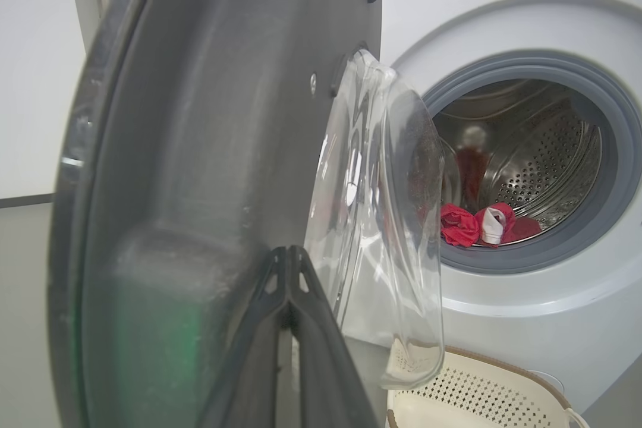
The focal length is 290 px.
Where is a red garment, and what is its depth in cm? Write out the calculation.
Pixel: (460, 230)
Edges: (460, 207), (460, 245)
Span in pixels = 245 − 207 = 38 px
Real span ≈ 7.5 cm
Depth = focal length × real span / span in pixels = 290 × 7.5 / 38 = 57.2 cm
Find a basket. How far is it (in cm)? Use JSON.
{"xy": [484, 394], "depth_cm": 57.5}
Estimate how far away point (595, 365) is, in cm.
48.6
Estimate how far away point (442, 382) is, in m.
0.601
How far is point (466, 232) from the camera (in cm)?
56.5
